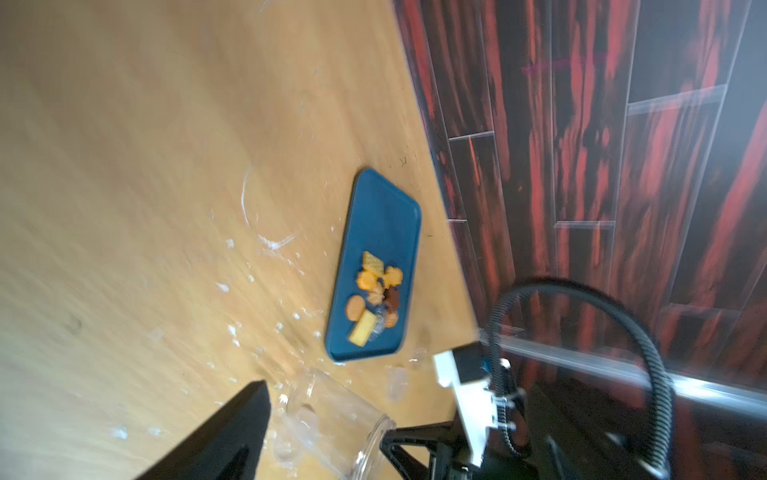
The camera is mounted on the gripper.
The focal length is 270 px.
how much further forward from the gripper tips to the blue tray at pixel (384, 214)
Roughly 0.434 metres ahead of the tips.
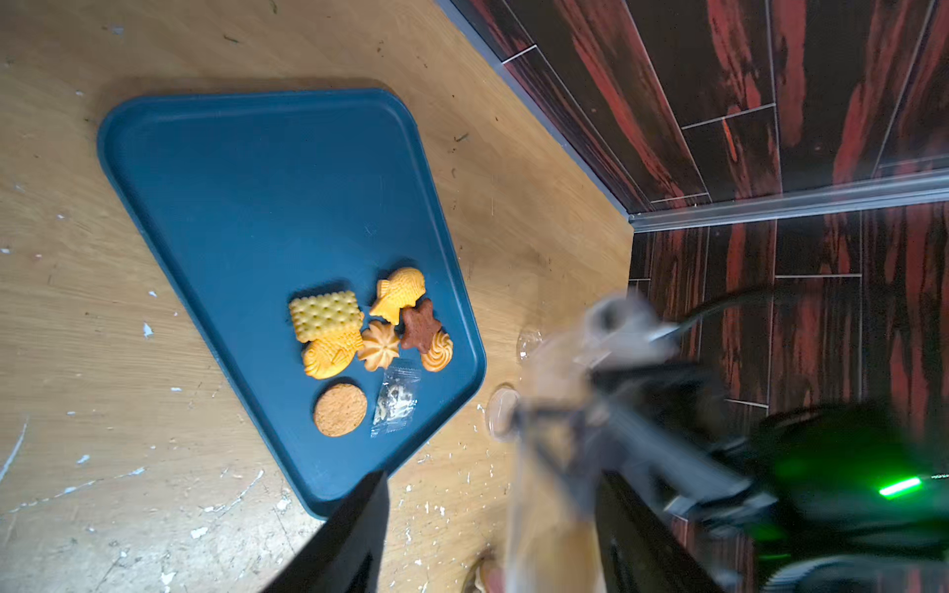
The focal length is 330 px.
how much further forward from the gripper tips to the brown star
Roughly 0.221 metres ahead of the tips.
